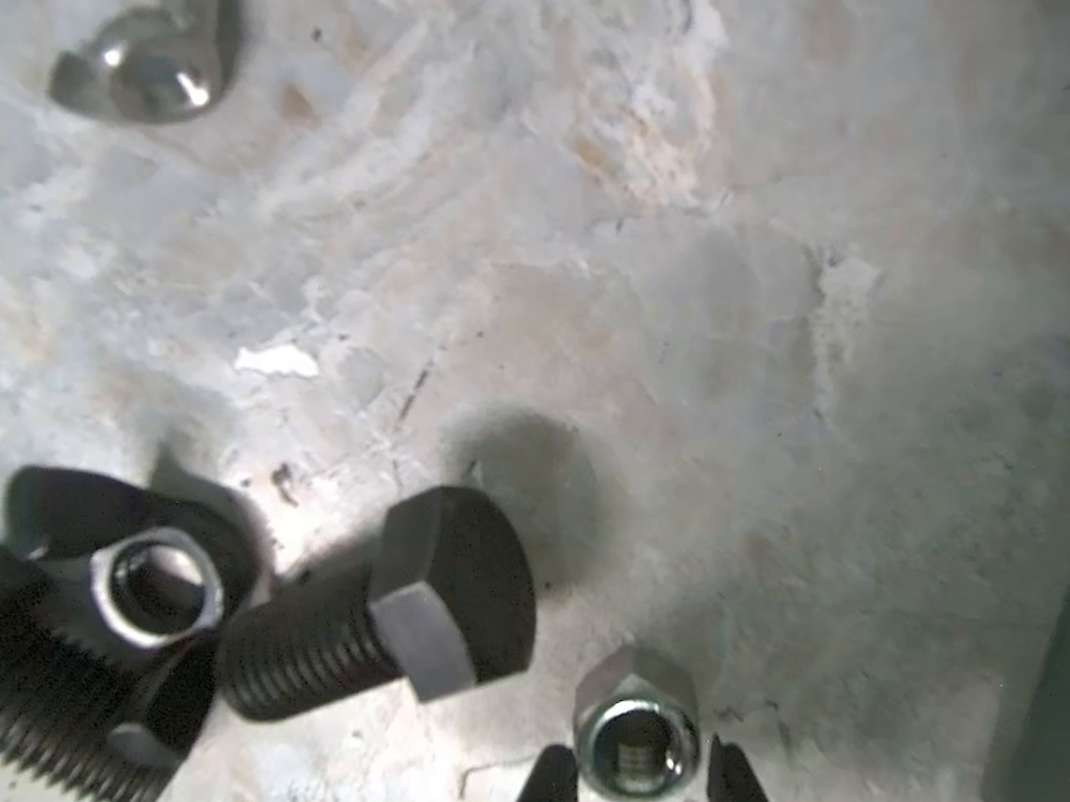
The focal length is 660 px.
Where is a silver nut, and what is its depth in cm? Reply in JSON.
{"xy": [633, 714], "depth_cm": 9.7}
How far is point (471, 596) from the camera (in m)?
0.080
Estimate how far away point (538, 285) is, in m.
0.092
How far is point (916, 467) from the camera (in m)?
0.099
